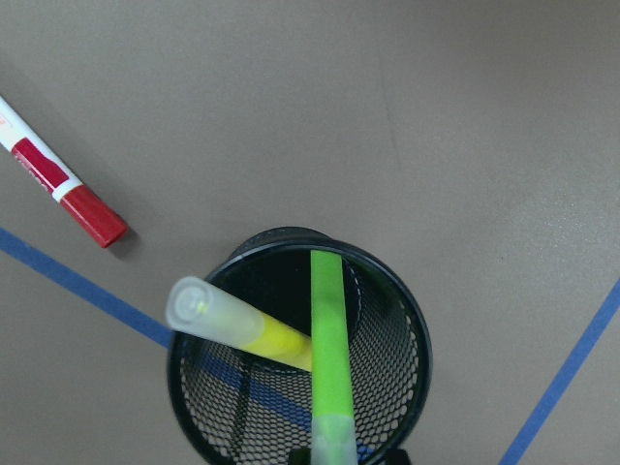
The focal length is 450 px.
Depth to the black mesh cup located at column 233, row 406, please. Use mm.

197 millimeters

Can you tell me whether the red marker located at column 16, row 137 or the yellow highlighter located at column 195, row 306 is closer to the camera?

the yellow highlighter

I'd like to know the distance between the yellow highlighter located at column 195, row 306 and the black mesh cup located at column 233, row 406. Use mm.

86 millimeters

